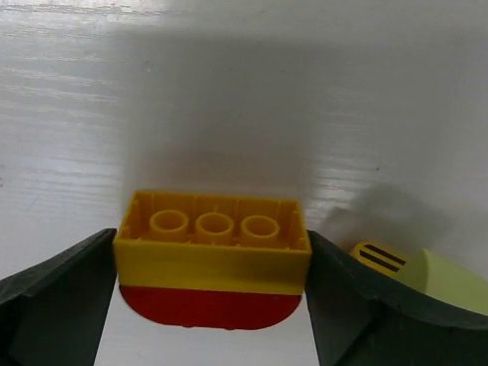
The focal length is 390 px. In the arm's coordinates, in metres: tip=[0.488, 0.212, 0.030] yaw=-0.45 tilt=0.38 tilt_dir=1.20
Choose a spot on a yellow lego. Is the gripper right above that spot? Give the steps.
Yellow lego: pixel (185, 241)
Where the gripper would land: (207, 238)
Offset right in the picture ≈ -0.006 m
Offset up in the picture ≈ 0.013 m
Picture right, in the arm's axes = (cos(yaw), sin(yaw)) = (cos(-0.45), sin(-0.45)) = (0.900, -0.435)
Picture up, in the arm's axes = (-sin(yaw), cos(yaw)) = (0.435, 0.900)
Move = offset right * picture right + offset up * picture up = -0.006 * (0.900, -0.435) + 0.013 * (0.435, 0.900) = (0.000, 0.014) m
New position = tip + move = (0.488, 0.212) + (0.000, 0.014) = (0.488, 0.226) m
Length of the move = sqrt(0.000^2 + 0.014^2) = 0.014 m
Lined up (within 0.02 m)? 0.014 < 0.02, so yes
